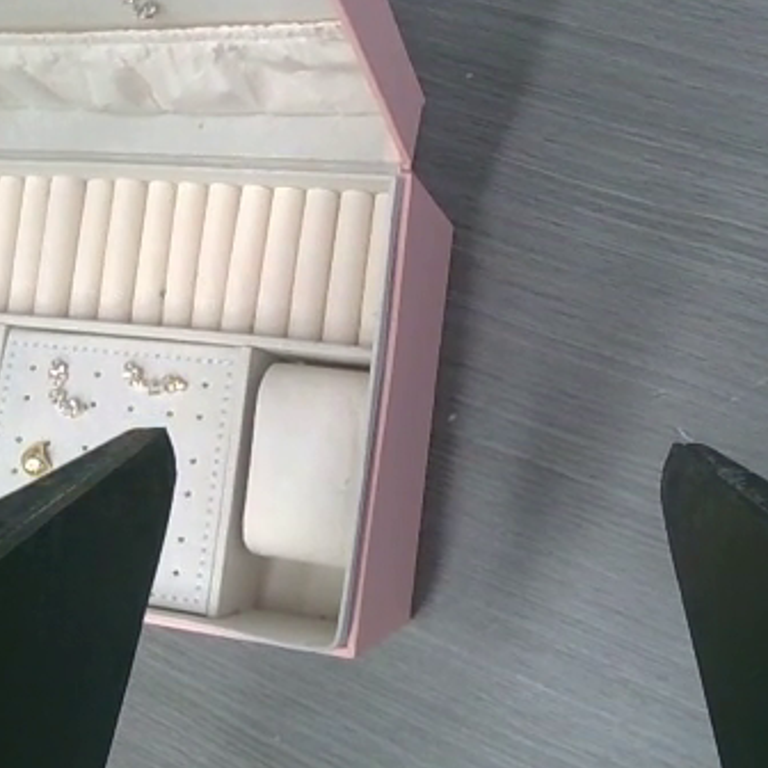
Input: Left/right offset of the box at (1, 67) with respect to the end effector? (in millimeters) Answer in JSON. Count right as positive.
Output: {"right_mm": -151}
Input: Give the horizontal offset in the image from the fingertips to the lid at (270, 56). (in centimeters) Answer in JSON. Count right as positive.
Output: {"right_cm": -5.0}
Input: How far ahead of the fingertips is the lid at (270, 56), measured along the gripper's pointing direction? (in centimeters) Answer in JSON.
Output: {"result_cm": 18.0}
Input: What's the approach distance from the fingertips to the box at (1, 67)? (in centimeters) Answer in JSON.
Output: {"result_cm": 19.9}
